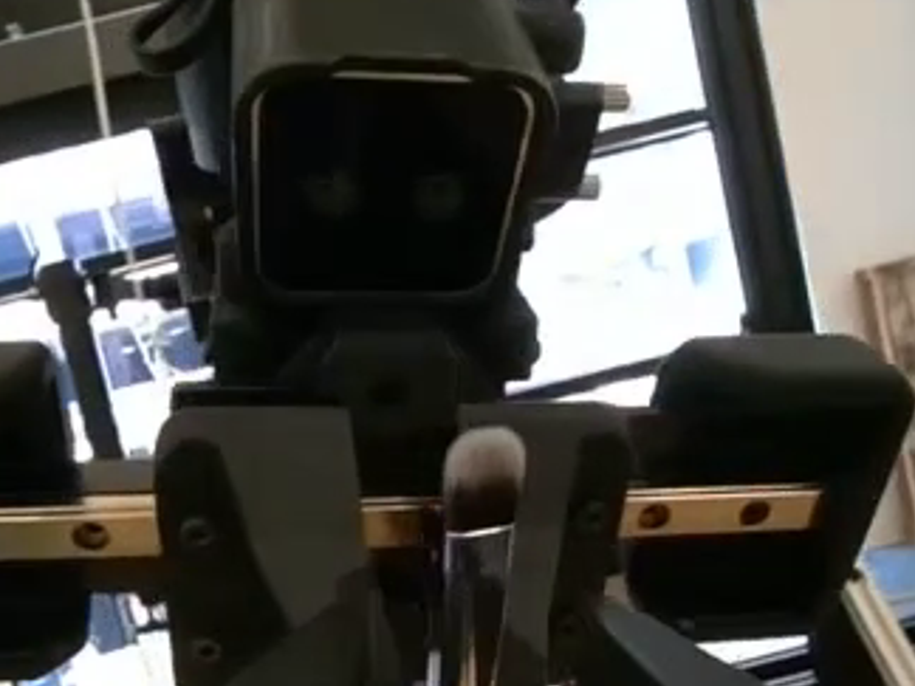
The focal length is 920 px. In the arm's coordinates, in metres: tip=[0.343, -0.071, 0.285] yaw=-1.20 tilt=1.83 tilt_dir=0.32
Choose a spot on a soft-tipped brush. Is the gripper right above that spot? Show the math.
Soft-tipped brush: at (470, 594)
Where the gripper would land: (475, 655)
Offset right in the image ≈ 0.001 m
Offset up in the image ≈ 0.000 m
Image right, in the arm's axes = (cos(yaw), sin(yaw)) = (cos(-1.20), sin(-1.20)) = (0.362, -0.932)
Image up, in the arm's axes = (-sin(yaw), cos(yaw)) = (0.932, 0.362)
Move = offset right · image right + offset up · image up = 0.001 · (0.362, -0.932) + 0.000 · (0.932, 0.362) = (0.000, -0.001) m
Target = tip + move = (0.343, -0.071) + (0.000, -0.001) = (0.343, -0.072) m
Distance to move = √(0.000² + (-0.001)²) = 0.001 m
Lined up (within 0.02 m)? 0.001 < 0.02, so yes
